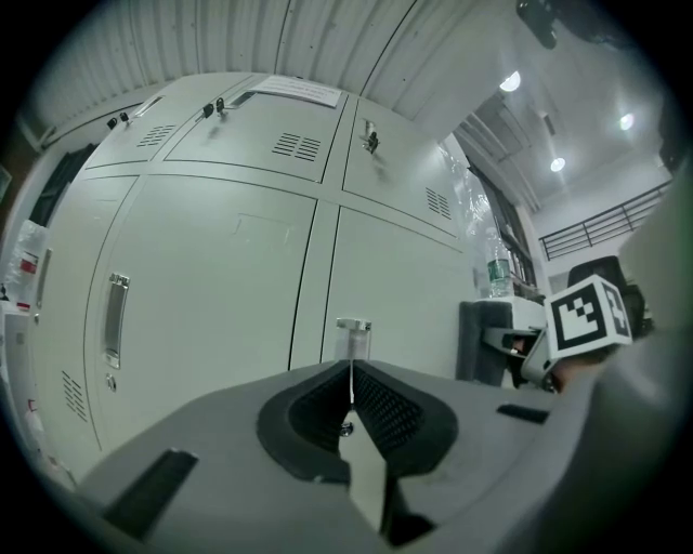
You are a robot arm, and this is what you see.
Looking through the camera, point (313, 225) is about 192 mm away.
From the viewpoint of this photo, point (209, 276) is 139 mm away.
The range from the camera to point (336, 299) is 182 mm.
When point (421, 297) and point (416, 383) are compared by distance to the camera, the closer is point (416, 383).
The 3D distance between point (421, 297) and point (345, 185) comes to 201 mm.
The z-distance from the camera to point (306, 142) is 223 mm.
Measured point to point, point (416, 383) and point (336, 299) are 126 mm apart.
